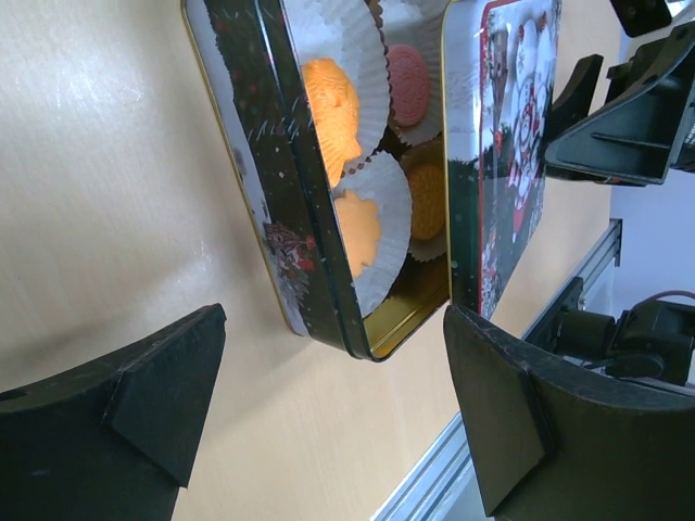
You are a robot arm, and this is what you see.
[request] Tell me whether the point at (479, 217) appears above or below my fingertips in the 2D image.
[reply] above
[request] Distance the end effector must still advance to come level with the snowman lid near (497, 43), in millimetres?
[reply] 104 millimetres
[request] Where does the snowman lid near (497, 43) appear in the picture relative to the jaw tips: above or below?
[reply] above
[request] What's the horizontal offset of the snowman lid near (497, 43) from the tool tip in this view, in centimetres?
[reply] 6.9 centimetres right
